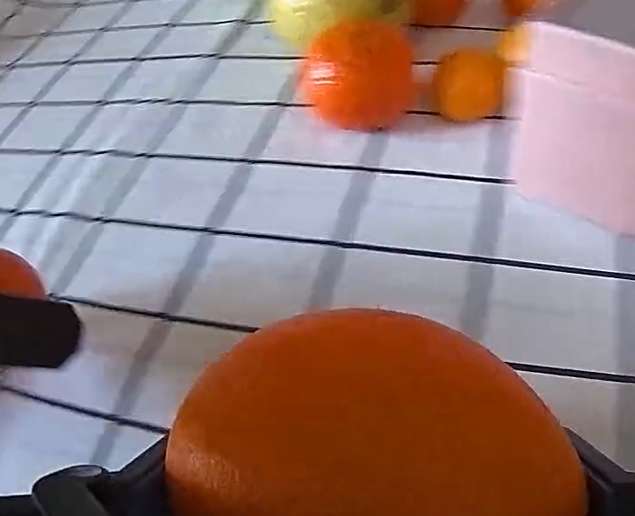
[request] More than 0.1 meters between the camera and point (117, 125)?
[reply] yes
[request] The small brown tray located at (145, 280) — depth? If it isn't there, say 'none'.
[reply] none
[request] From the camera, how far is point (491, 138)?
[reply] around 0.252 meters
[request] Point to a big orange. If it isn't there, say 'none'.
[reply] (377, 464)
